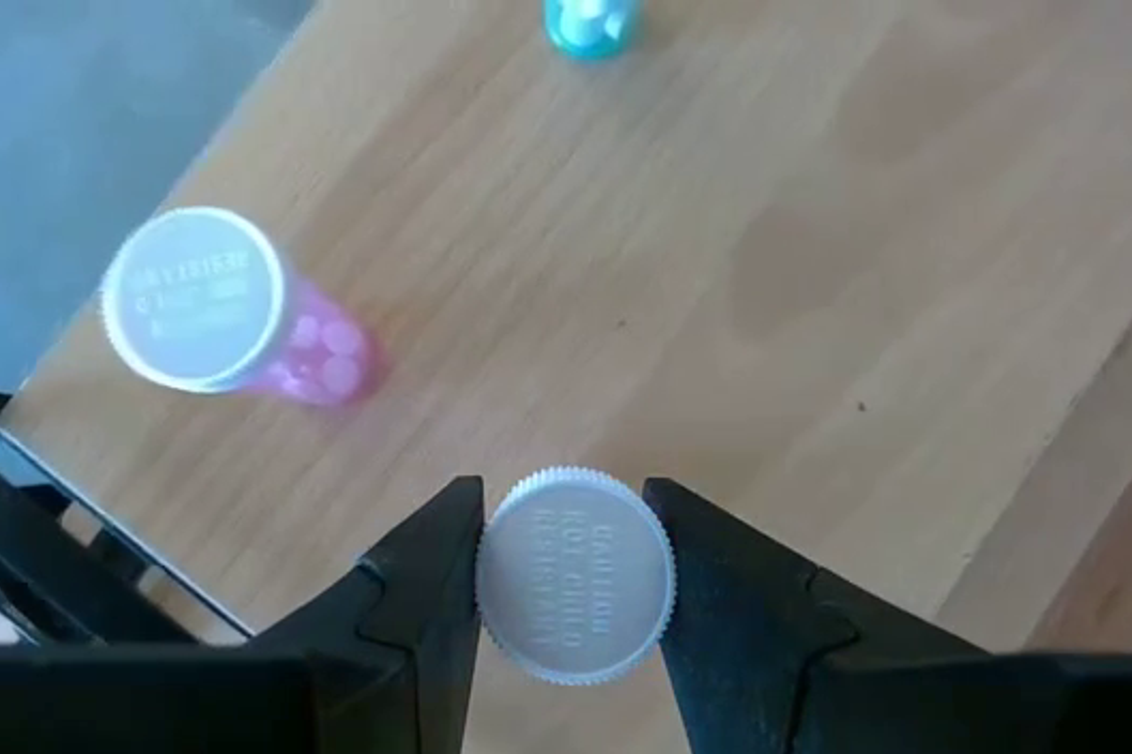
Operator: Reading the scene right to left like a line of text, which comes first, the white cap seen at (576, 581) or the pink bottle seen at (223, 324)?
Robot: the white cap
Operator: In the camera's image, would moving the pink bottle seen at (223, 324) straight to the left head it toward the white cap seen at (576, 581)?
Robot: no
